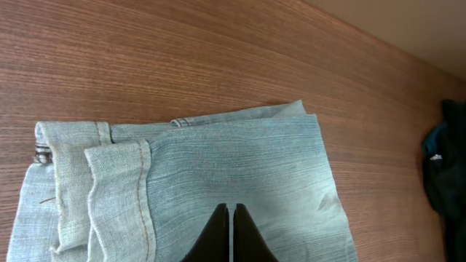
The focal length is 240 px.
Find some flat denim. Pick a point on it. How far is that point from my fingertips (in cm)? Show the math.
Where the fingertips would meet: pixel (230, 215), depth ≈ 9.5 cm
Flat denim: pixel (240, 156), depth ≈ 20.0 cm
Ahead = object depth − fingertip depth = 20.0 − 9.5 = 10.5 cm
Right of the fingertips ≈ 0.7 cm
Down from the fingertips ≈ -1.3 cm
Total distance = √(ahead² + right² + down²) = √(10.5² + 0.7² + (-1.3)²) = 10.6 cm
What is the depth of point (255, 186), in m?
0.207
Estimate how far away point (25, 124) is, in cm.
16.5
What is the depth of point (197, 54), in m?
0.242
